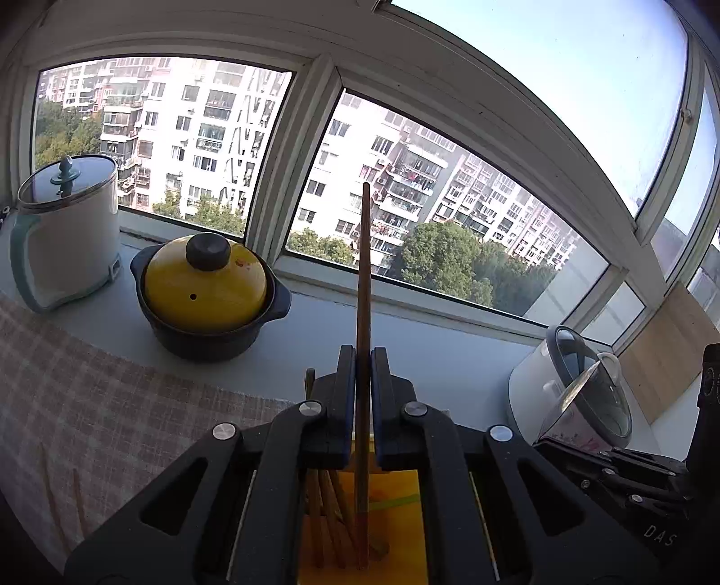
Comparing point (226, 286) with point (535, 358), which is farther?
point (535, 358)

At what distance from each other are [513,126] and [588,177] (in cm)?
20.0

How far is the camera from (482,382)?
450 mm

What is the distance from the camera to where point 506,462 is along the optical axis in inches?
2.09

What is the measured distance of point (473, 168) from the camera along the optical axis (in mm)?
402

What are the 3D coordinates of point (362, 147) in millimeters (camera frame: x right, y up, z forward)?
(3, 198, 371)

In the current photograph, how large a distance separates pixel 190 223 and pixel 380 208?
12.94 inches

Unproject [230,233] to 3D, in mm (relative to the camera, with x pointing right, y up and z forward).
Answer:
(-223, 86, 433)

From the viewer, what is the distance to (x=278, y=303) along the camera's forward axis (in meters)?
0.30

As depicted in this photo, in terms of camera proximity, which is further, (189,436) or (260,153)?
(260,153)

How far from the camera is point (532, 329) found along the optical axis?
67.3 centimetres

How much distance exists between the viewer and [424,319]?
0.53 meters

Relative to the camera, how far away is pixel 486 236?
49.3 centimetres

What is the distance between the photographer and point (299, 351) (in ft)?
1.16

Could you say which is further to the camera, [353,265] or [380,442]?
[353,265]

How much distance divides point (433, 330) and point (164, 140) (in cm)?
58.5

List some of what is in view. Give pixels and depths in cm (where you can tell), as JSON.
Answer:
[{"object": "glass lid", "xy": [92, 175]}, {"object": "yellow-lidded black casserole pot", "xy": [205, 293], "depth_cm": 23.9}, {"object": "long brown wooden chopstick", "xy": [363, 279]}]

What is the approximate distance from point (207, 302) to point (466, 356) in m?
0.45
